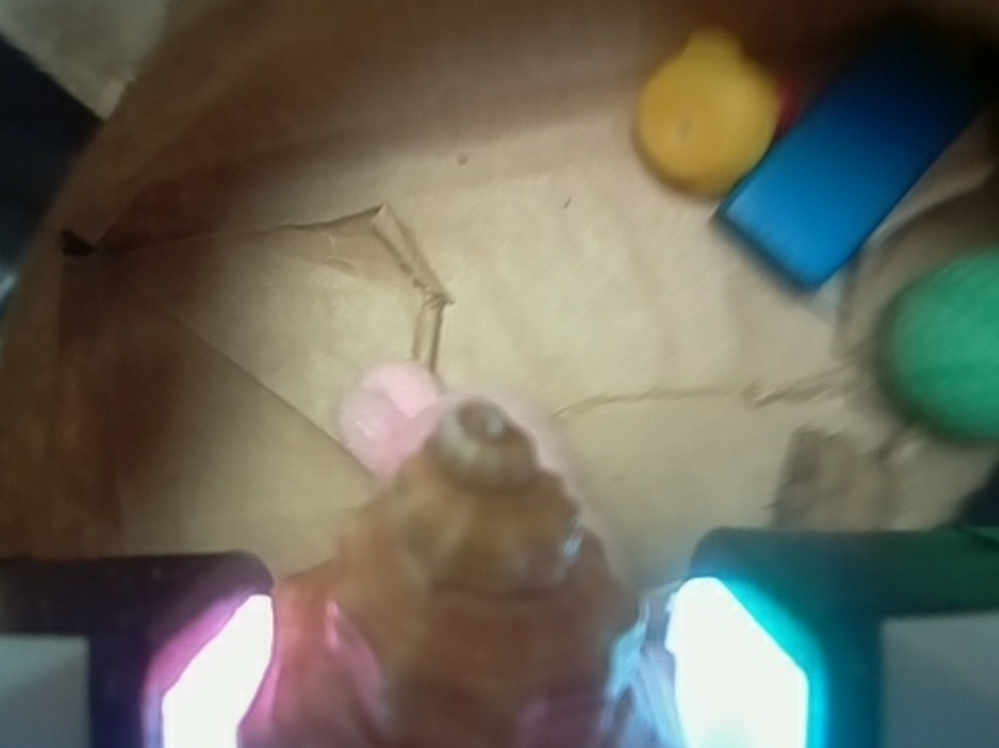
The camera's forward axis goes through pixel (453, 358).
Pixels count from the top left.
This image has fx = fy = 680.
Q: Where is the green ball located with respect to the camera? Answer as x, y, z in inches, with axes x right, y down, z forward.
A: (4.5, -0.2, 5.3)
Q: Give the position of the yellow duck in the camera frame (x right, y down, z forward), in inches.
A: (2.4, -2.3, 6.2)
